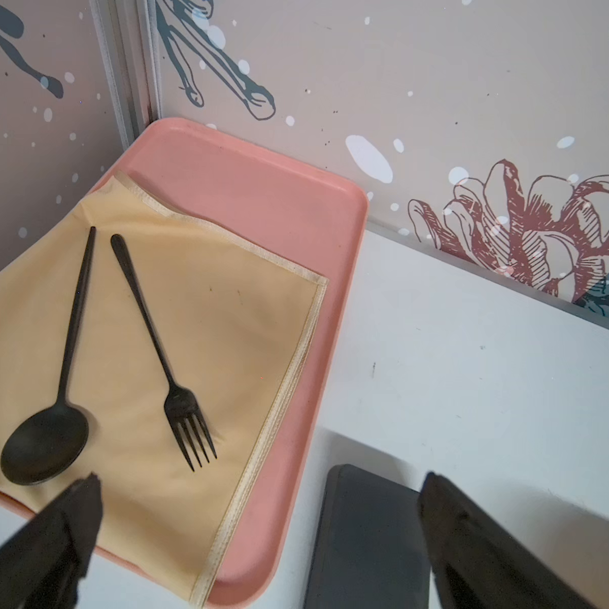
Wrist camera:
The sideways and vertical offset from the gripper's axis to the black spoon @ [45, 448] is 14.0 centimeters to the left and 9.5 centimeters down.
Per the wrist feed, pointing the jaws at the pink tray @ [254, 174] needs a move up.
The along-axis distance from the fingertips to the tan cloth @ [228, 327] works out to 19.0 centimeters.
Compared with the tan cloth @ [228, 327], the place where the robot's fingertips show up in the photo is lower.
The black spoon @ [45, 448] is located 19.4 centimeters from the end effector's fingertips.
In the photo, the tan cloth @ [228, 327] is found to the left of the gripper.
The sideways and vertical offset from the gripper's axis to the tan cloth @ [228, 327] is 2.8 centimeters to the left and 6.6 centimeters down.
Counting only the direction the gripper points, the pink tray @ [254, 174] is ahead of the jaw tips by 35.2 centimeters.
